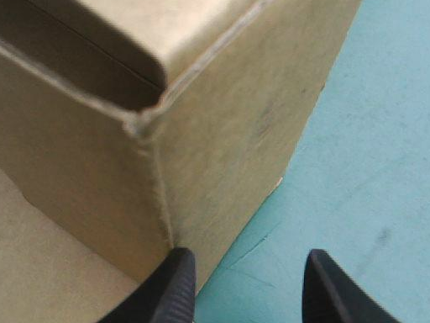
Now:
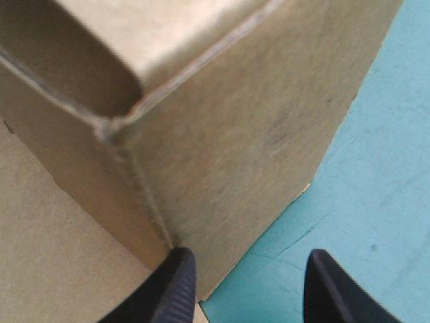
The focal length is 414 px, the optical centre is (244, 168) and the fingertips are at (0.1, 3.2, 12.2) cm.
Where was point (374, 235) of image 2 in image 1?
[326, 241]
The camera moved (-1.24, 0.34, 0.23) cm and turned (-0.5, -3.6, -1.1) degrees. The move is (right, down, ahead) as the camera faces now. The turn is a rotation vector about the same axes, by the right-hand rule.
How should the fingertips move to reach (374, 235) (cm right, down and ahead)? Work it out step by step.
In image 1: (326, 241)
Lens distortion: small
Corrected for the turn = (326, 241) rotated by (0.5, 3.6, 1.1) degrees = (352, 240)
Disparity in x = 352 - 374 = -22 px
Pixels from centre = 352 - 244 = 108 px
Depth = (focal length × move right - pixels from centre × move ahead) / disparity = (414 × (-1.24) - 108 × 0.23) / (-22) = (-513.36 - 24.84) / (-22) = -538.2 / (-22) = 24.5 cm
Right of the camera = (x - centre x) × depth / focal length = (374 - 244) × 24.5 / 414 = 7.7 cm
Down from the camera = (y - centre y) × depth / focal length = (235 - 168) × 24.5 / 414 = 4.0 cm
From the fingertips = (right, down, depth) - fingertips = (7.7, 4.0, 24.5) - (0.1, 3.2, 12.2) = (7.6, 0.8, 12.3) cm
Would closing now pinch that exact spot? no
